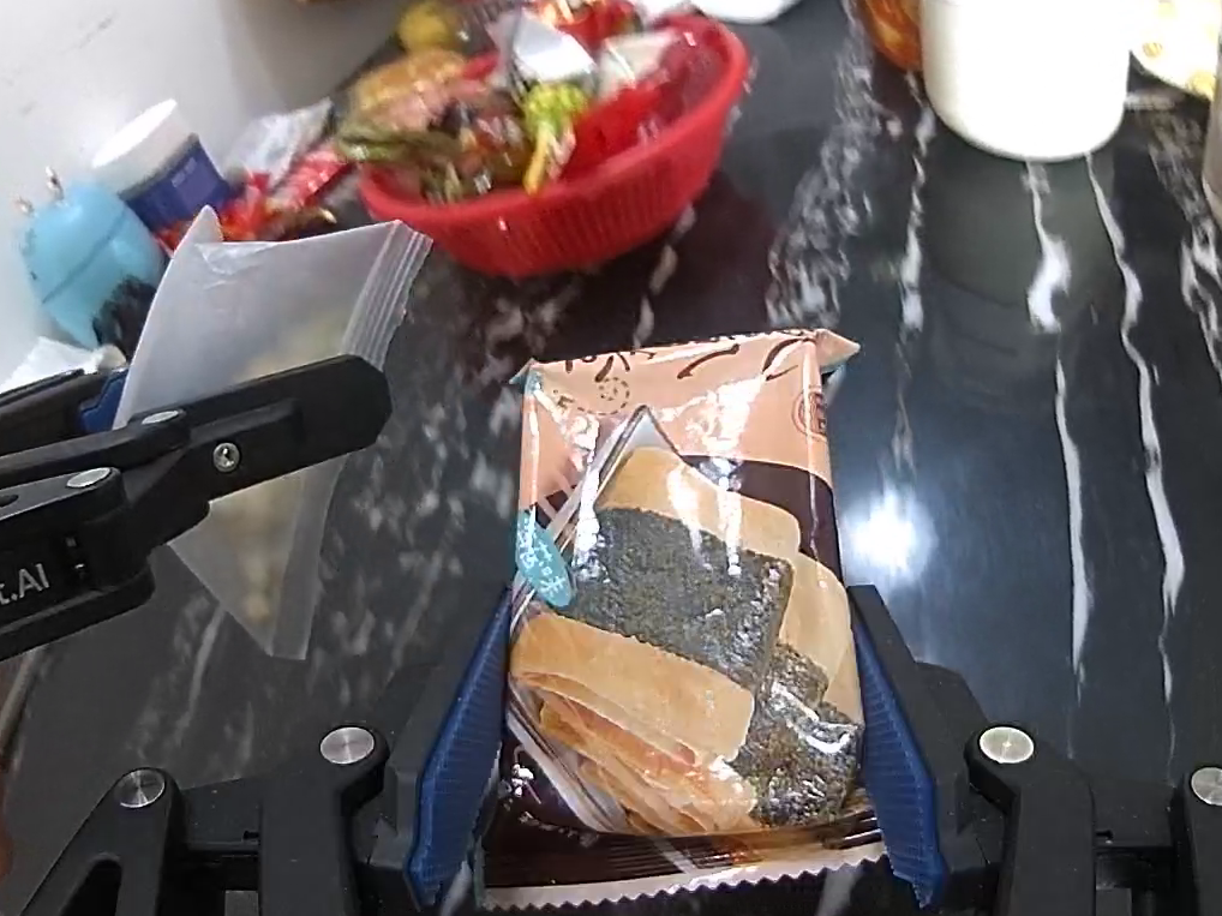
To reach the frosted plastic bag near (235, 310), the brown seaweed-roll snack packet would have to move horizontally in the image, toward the left.
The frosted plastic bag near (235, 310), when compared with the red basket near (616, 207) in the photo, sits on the left.
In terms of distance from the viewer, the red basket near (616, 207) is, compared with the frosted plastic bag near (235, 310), farther.
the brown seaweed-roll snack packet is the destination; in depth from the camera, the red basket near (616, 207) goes closer
